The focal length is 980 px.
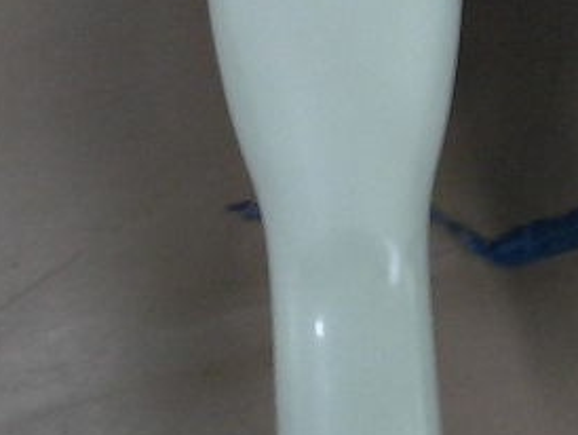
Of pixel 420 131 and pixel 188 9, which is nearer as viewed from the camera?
pixel 420 131

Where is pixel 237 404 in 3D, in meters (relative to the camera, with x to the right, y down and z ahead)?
(-0.014, 0.051, 0.264)

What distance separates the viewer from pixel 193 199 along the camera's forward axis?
0.261 metres

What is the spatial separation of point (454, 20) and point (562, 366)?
0.145m

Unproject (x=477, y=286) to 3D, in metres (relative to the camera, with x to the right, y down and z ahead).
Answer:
(0.050, 0.018, 0.259)

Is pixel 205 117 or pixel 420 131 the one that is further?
pixel 205 117

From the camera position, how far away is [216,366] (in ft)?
0.865

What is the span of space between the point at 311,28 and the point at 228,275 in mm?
135

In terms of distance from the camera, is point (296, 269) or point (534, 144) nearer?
point (296, 269)

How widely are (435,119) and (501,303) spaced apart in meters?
0.131

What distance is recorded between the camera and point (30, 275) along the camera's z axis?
265 mm

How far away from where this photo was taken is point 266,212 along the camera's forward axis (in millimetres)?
140

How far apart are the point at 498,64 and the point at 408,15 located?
4.97 inches

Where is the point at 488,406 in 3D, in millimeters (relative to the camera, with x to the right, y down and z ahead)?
(53, 51, 260)

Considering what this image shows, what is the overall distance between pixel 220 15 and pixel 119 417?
15.4 centimetres

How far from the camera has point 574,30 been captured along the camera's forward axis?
0.831ft

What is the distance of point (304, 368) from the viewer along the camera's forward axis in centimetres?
13.2

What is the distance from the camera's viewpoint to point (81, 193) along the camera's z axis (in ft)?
0.862

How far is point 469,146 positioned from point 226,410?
9.6 cm

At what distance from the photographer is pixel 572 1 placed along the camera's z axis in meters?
0.253

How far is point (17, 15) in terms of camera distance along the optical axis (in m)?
0.260
